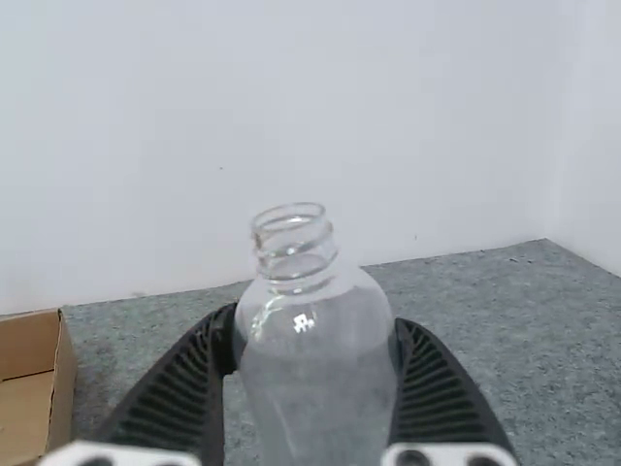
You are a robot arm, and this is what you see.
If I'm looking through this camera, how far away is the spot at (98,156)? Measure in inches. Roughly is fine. Around 17 in.
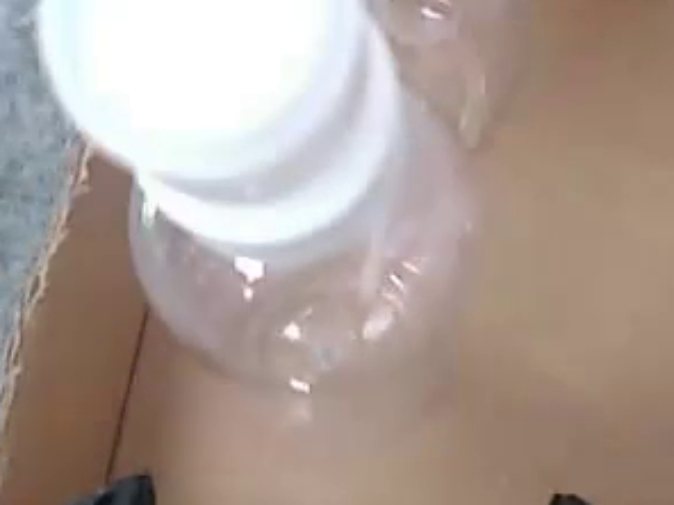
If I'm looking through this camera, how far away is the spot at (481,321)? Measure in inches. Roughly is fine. Around 10 in.
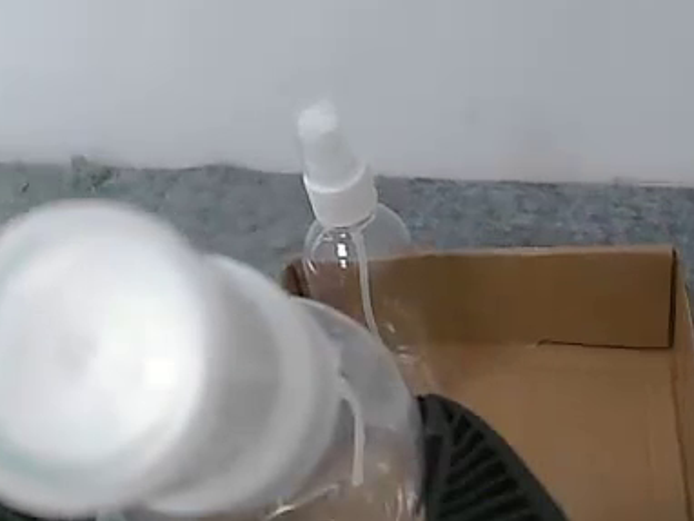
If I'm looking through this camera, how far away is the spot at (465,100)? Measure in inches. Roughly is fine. Around 19 in.
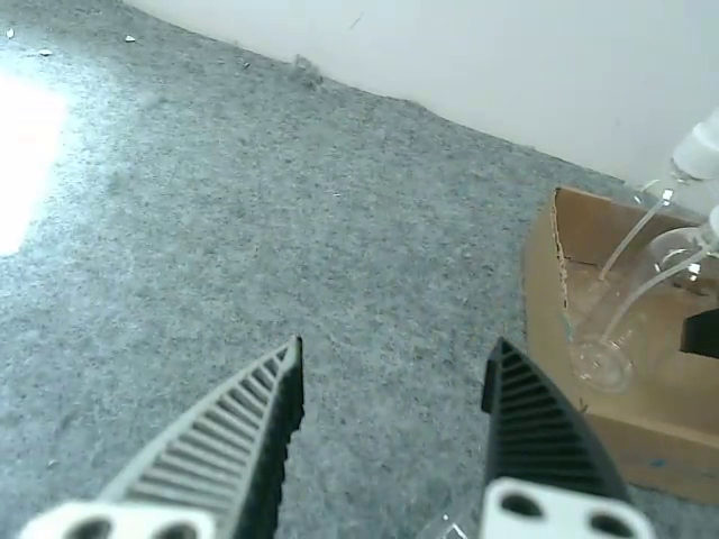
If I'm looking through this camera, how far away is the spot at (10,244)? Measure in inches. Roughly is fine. Around 13 in.
